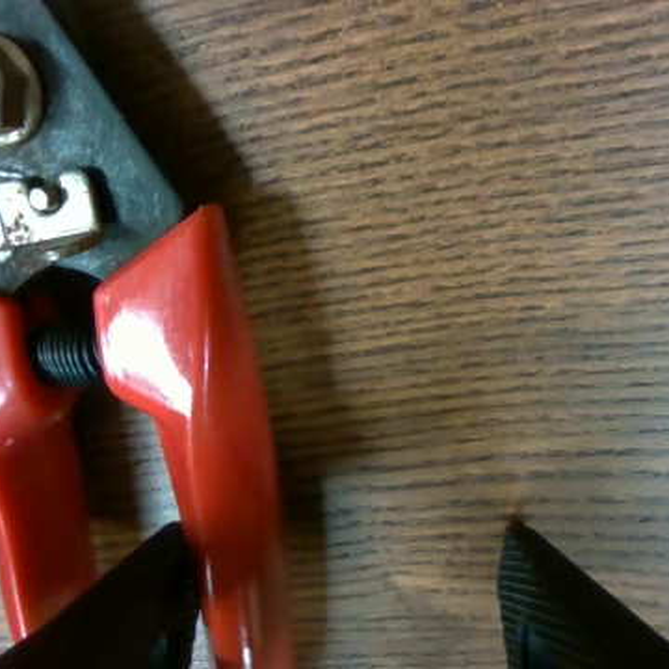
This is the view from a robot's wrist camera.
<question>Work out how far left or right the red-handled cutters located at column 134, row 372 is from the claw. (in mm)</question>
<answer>27 left</answer>
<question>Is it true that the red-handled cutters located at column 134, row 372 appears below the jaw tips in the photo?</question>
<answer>no</answer>
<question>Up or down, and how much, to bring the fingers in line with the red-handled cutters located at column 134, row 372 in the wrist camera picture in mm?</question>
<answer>35 up</answer>
